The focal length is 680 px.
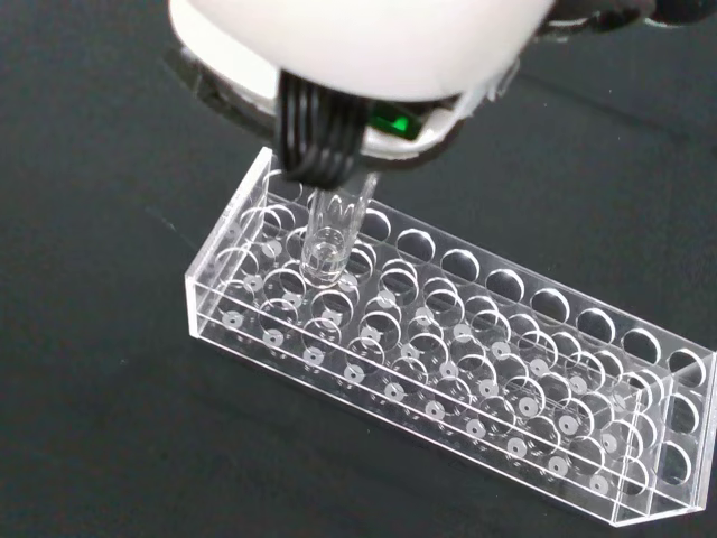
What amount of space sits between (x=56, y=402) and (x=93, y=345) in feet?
0.11

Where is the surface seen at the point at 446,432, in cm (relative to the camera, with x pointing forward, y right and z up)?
(36.1, 4.5, -8.5)

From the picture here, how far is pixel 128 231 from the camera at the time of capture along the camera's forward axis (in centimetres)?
37.9

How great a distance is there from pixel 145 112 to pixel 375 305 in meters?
0.18

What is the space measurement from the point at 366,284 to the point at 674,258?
207mm

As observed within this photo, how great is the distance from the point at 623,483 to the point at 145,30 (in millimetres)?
390

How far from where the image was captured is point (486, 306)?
1.292ft

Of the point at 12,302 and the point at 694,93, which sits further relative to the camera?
the point at 694,93

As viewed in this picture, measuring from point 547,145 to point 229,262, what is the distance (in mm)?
238

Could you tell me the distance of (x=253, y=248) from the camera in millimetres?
377

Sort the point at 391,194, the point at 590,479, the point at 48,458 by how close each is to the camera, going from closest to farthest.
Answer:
the point at 48,458 < the point at 590,479 < the point at 391,194

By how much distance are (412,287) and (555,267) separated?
9.6cm

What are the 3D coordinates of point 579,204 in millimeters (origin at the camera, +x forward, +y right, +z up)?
(447, 142, 43)

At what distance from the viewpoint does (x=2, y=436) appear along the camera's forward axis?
1.059ft

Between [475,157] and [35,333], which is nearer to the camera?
[35,333]

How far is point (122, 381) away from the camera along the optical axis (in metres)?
0.34

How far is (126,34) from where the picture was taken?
436 millimetres

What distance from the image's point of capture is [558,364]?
1.263ft

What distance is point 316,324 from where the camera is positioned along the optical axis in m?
0.37

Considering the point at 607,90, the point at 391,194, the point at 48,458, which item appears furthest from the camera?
the point at 607,90

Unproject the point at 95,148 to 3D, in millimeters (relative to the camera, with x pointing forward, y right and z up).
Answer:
(397, -153, 70)

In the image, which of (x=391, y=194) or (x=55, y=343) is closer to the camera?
(x=55, y=343)

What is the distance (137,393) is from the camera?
1.123 ft
